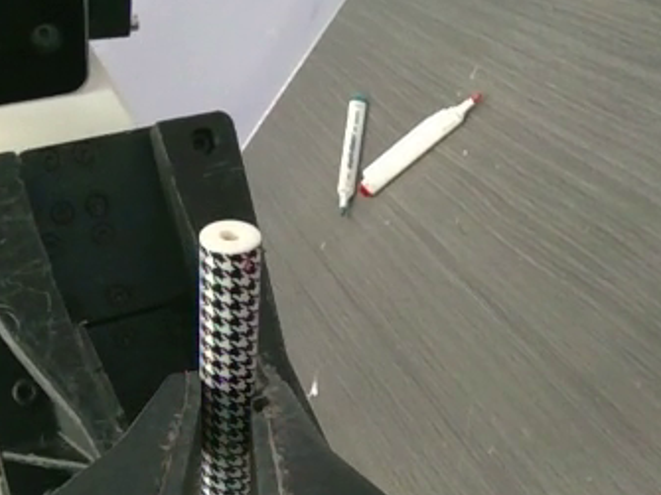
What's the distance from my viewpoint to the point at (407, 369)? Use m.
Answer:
0.528
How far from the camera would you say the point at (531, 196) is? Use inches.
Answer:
20.2
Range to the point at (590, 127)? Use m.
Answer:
0.502
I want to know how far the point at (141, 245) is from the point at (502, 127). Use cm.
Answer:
37.7
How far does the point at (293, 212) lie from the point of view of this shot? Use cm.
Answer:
71.5
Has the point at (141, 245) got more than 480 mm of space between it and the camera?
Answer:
No.
